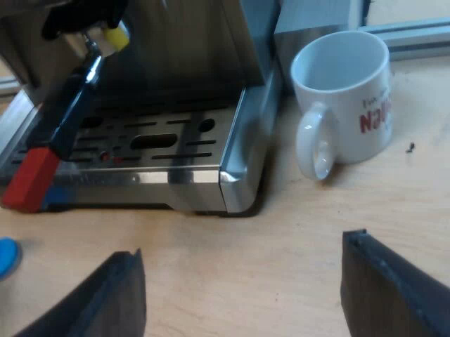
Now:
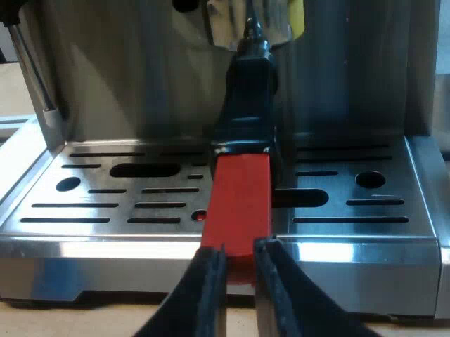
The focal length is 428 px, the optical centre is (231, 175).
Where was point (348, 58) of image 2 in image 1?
[190, 38]
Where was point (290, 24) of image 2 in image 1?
[112, 43]
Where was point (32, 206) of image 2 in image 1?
[18, 152]
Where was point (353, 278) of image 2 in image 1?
[177, 191]
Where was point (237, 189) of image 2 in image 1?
[32, 166]
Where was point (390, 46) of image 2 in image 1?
[214, 28]
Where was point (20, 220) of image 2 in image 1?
[11, 162]
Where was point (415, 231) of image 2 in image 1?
[212, 161]
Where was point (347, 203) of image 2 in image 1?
[186, 143]
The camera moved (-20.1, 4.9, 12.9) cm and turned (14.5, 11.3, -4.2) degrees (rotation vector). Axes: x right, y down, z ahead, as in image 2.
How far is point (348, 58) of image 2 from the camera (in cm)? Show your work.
Match in image 1: (190, 38)
Lens distortion: small
Corrected for the turn = (190, 38) rotated by (-14.5, -11.3, 4.2) degrees = (112, 142)
Shift in x = 112 − 348 = -236 px
Pixels from centre = 112 − 231 = -119 px
Depth = (focal length × move right − pixels from centre × move ahead) / shift = (428 × (-20.1) − (-119) × 12.9) / (-236) = (-8602.8 − (-1535.1)) / (-236) = -7067.7 / (-236) = 29.9 cm
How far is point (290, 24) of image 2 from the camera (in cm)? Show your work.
Match in image 1: (112, 43)
Lens distortion: small
Corrected for the turn = (112, 43) rotated by (-14.5, -11.3, 4.2) degrees = (29, 138)
Shift in x = 29 − 290 = -261 px
Pixels from centre = 29 − 231 = -202 px
Depth = (focal length × move right − pixels from centre × move ahead) / shift = (428 × (-20.1) − (-202) × 12.9) / (-261) = (-8602.8 − (-2605.8)) / (-261) = -5997 / (-261) = 23.0 cm
